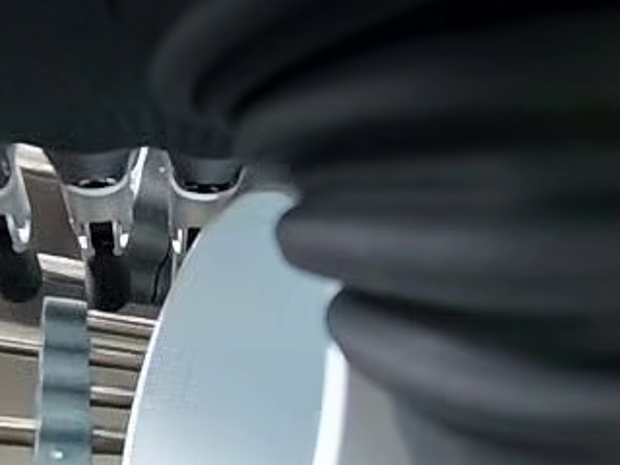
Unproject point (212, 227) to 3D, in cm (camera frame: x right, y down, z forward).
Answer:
(-2.4, -0.1, 15.0)

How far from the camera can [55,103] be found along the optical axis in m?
0.084

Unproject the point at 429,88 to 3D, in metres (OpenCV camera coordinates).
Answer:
(0.009, -0.012, 0.056)

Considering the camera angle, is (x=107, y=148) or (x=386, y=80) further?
(x=107, y=148)

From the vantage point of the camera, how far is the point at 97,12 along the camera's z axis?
0.067 m

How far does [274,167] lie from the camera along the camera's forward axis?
0.235 feet

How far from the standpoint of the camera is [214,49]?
0.065 meters

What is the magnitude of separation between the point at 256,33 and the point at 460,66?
19 mm

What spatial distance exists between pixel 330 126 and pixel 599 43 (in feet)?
0.072

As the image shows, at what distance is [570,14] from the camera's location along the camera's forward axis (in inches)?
2.04

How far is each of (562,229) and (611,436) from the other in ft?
0.059

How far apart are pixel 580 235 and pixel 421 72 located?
0.018m

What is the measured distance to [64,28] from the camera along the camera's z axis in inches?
2.73

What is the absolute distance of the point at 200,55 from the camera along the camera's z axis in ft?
0.219

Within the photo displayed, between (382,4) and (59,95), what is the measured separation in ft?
0.154

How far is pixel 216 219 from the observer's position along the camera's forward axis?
151 millimetres

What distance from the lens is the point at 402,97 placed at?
5.7cm

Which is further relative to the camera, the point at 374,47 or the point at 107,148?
the point at 107,148

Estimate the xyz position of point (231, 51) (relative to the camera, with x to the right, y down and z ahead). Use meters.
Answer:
(-0.008, -0.018, 0.065)
